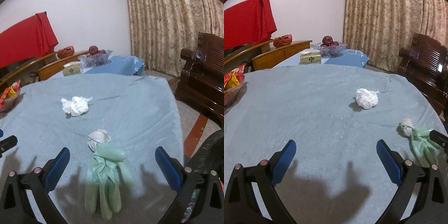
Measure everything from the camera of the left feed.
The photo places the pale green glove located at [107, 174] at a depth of 13.0 centimeters.
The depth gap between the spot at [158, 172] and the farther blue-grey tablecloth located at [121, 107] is 15.6 centimeters.
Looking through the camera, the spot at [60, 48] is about 132.4 centimeters away.
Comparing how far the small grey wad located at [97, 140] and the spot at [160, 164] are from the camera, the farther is the small grey wad located at [97, 140].
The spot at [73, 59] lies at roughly 123.4 centimeters from the camera.
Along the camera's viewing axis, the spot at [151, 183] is 11.5 centimeters out.
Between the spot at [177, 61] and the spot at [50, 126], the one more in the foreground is the spot at [50, 126].
